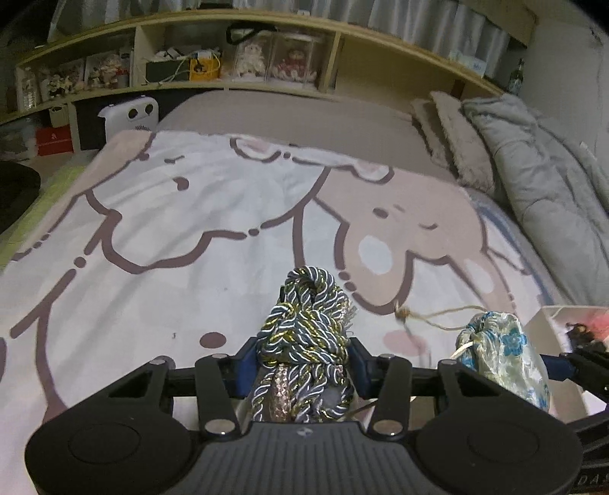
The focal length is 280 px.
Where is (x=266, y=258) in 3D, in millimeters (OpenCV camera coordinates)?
(-37, -20, 278)

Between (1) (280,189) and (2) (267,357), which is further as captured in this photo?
(1) (280,189)

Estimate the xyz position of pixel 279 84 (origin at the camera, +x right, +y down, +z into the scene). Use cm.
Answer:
(-8.9, -68.6, 83.3)

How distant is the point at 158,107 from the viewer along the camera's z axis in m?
0.749

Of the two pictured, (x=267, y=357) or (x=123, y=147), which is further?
(x=123, y=147)

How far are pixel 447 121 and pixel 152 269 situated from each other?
0.858 m

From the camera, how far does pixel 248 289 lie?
0.246 m

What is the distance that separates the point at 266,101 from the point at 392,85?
642 mm

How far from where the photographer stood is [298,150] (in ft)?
1.529

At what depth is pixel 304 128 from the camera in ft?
1.967

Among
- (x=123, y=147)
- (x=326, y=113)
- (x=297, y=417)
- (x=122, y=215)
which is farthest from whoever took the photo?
(x=326, y=113)

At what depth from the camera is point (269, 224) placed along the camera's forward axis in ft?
1.040

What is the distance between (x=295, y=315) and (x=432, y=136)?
877 millimetres

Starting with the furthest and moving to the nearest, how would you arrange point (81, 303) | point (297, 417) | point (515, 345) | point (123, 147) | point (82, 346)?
point (123, 147) → point (81, 303) → point (82, 346) → point (515, 345) → point (297, 417)

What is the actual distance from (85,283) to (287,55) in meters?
1.016

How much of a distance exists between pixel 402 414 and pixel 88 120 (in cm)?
131.1

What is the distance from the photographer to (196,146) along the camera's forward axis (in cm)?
40.4

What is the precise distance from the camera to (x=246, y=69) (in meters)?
0.800

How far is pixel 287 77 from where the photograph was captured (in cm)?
83.3

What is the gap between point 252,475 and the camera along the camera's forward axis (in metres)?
0.045

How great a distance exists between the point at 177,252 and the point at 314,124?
1.773 feet

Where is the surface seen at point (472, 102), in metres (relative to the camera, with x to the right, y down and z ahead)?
(0.485, -0.511, 0.602)

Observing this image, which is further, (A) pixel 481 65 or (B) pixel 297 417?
(A) pixel 481 65
